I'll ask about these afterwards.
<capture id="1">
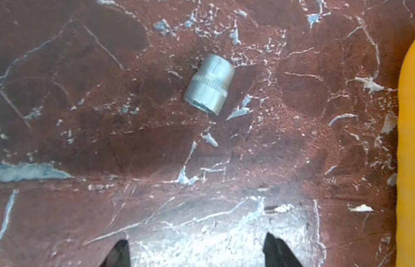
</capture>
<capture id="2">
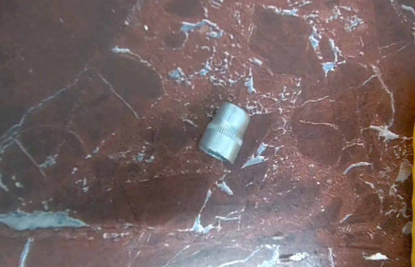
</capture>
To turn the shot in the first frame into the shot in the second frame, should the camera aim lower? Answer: no
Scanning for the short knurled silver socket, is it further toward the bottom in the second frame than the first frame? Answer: yes
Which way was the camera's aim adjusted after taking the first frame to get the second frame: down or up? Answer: up
